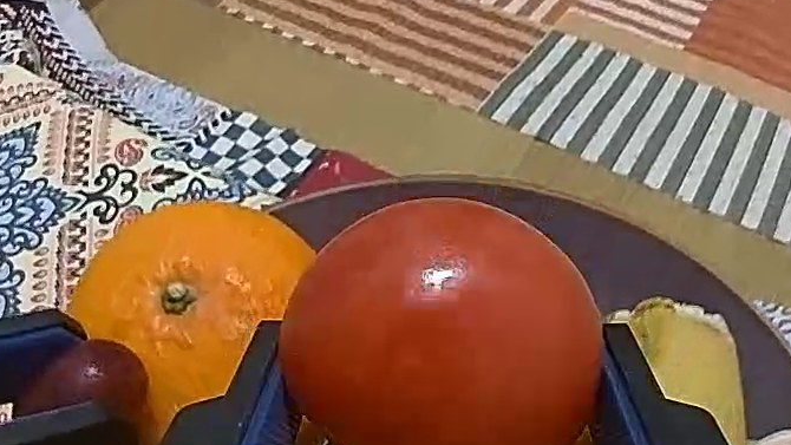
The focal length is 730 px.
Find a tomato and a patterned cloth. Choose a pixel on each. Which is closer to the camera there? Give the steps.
Tomato: pixel (442, 334), depth: about 9.4 cm
Patterned cloth: pixel (724, 14), depth: about 63.0 cm
Compare the depths: 9.4 < 63.0
Closer: tomato
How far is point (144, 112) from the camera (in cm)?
55.5
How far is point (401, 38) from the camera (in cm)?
61.4
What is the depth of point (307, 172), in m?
0.51
